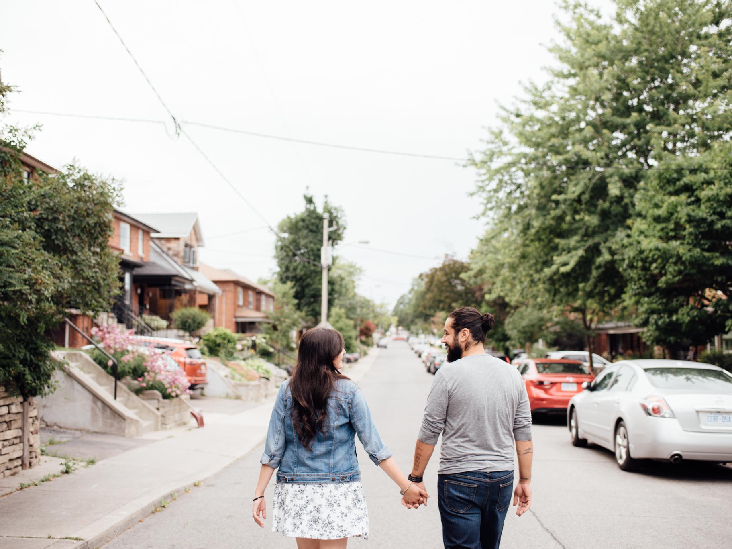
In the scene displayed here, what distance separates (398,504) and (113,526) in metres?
2.99

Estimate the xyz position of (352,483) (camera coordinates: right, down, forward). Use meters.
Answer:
(-0.07, 1.15, 3.70)

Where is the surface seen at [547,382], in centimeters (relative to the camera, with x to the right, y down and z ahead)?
(402, 240, 1497)

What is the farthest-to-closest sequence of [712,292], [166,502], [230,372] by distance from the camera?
[230,372]
[712,292]
[166,502]

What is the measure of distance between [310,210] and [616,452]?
38893 millimetres

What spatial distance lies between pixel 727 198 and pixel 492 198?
344 inches

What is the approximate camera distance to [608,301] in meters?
20.7

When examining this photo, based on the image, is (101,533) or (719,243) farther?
(719,243)

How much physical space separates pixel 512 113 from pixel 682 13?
5.09 metres

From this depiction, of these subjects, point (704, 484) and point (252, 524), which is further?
point (704, 484)

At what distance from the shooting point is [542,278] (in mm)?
20226

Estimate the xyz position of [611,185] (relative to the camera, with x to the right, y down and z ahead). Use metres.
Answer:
(6.28, -2.28, 17.25)

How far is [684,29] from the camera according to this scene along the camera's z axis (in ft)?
58.5

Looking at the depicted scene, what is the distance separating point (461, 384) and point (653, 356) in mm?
23055

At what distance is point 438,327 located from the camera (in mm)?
77213

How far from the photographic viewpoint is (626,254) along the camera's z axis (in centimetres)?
1532

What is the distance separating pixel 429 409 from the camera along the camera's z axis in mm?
3830

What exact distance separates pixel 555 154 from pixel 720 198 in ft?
21.9

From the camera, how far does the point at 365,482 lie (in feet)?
28.7

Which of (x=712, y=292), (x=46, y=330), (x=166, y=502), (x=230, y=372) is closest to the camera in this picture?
(x=166, y=502)

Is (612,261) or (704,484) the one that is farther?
(612,261)

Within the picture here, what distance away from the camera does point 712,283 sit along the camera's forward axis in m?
14.0

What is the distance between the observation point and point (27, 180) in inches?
362
